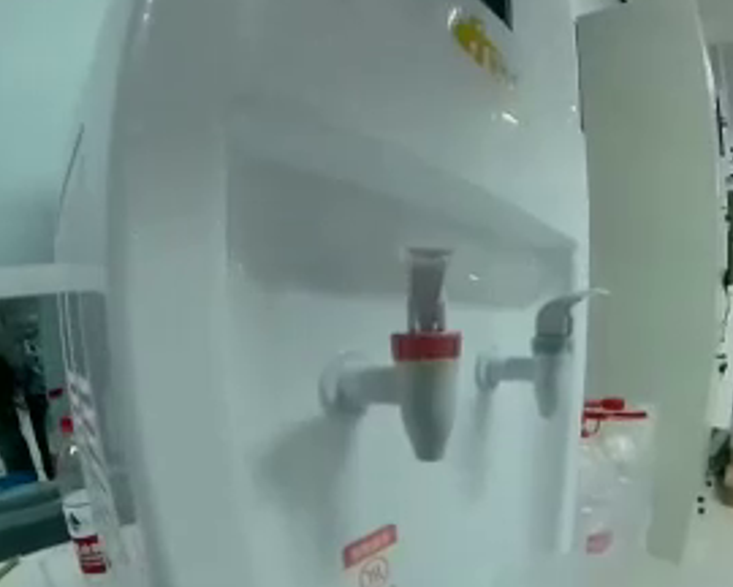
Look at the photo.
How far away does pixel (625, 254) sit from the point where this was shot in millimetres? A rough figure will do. 1125 mm
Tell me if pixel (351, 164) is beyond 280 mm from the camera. no
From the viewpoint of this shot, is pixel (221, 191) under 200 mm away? yes
